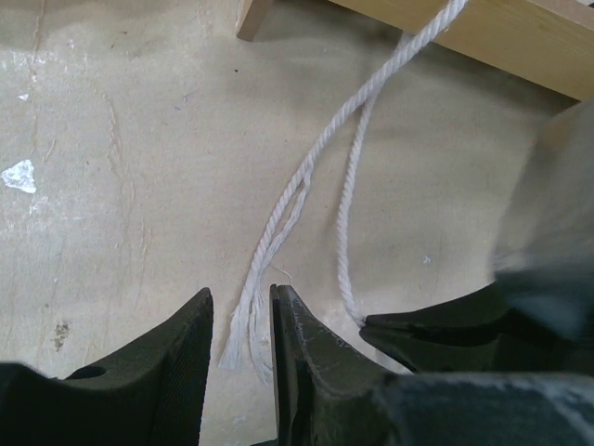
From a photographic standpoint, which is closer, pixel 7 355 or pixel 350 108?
pixel 7 355

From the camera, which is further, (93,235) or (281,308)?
(93,235)

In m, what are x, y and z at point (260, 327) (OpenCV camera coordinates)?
(-0.023, 0.064, 0.244)

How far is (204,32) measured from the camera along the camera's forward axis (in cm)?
22.7

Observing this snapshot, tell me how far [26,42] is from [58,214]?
0.091 meters

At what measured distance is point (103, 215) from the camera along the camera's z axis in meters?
0.213

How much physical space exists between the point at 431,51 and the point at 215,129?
0.158 meters

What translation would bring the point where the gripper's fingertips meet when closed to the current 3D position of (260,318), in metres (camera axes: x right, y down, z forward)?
(-0.004, 0.033, 0.097)

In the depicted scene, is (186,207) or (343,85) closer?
(186,207)

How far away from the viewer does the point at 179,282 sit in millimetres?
228

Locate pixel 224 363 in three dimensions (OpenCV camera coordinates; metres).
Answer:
(-0.044, 0.085, 0.238)

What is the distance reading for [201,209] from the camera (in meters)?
0.230

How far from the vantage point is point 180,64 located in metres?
0.223

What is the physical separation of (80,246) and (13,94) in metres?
0.086

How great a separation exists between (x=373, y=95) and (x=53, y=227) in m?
0.207

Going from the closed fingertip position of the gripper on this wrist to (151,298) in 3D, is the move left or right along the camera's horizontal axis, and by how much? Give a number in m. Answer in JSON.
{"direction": "left", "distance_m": 0.065}

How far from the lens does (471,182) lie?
291mm

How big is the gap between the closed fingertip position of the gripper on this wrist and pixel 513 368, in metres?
0.087

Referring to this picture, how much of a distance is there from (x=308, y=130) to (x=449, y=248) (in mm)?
130

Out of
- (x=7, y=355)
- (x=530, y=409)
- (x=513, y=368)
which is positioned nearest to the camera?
(x=530, y=409)

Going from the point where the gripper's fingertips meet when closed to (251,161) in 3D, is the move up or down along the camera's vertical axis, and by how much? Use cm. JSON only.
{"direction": "up", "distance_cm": 6.3}

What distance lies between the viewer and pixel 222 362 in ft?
0.778

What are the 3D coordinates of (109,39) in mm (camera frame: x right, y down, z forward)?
(-102, -100, 210)

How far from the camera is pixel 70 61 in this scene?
204 mm

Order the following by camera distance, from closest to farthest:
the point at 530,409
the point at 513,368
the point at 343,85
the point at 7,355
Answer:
the point at 530,409 → the point at 513,368 → the point at 7,355 → the point at 343,85

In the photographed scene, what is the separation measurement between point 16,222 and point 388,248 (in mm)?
221

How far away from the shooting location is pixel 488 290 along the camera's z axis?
150 millimetres
